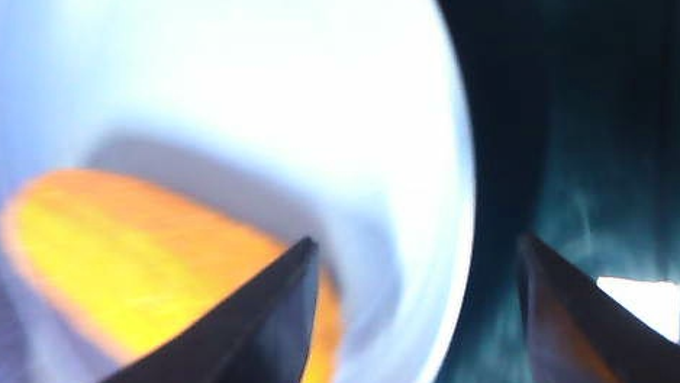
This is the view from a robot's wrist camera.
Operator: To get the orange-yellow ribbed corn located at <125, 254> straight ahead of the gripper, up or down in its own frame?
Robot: Down.
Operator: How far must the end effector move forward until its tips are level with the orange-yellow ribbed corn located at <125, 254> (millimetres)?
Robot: Around 61 millimetres.
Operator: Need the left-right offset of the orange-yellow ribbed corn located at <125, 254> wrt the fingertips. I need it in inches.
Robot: Left: 3.4 inches.
